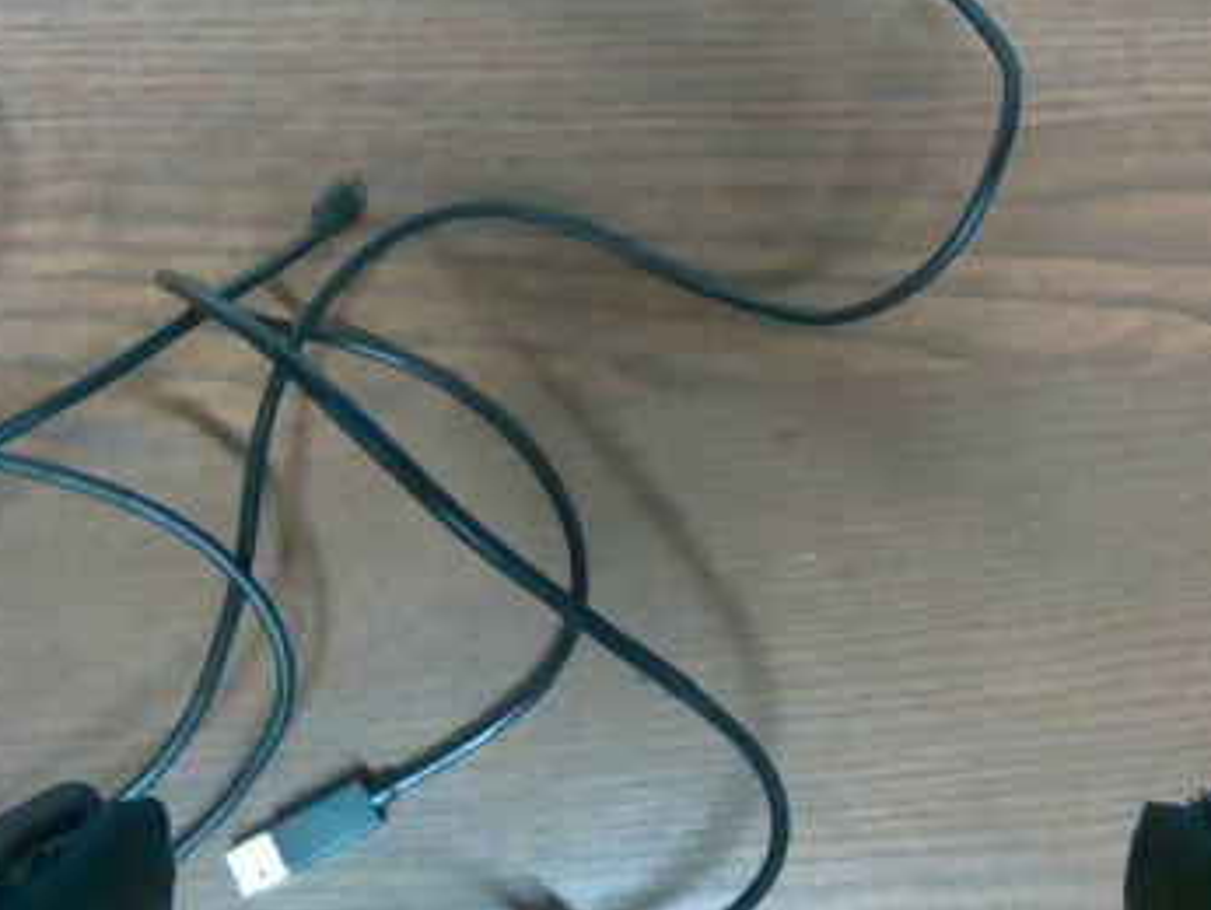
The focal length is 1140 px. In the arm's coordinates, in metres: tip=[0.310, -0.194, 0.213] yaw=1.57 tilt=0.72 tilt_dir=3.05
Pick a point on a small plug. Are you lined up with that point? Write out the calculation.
Small plug: at (341, 817)
Where the gripper would land if it went straight down: (583, 786)
Error right in the image ≈ -0.063 m
Error up in the image ≈ -0.008 m
Image right, in the arm's axes = (cos(yaw), sin(yaw)) = (cos(1.57), sin(1.57)) = (0.001, 1.000)
Image up, in the arm's axes = (-sin(yaw), cos(yaw)) = (-1.000, 0.001)
Move = error right × image right + error up × image up = -0.063 × (0.001, 1.000) + (-0.008) × (-1.000, 0.001) = (0.008, -0.063) m
Goal = tip + move = (0.310, -0.194) + (0.008, -0.063) = (0.318, -0.257) m
Length of the move = √(0.008² + (-0.063)²) = 0.064 m
Lined up (within 0.02 m)? 0.064 ≥ 0.02, so no
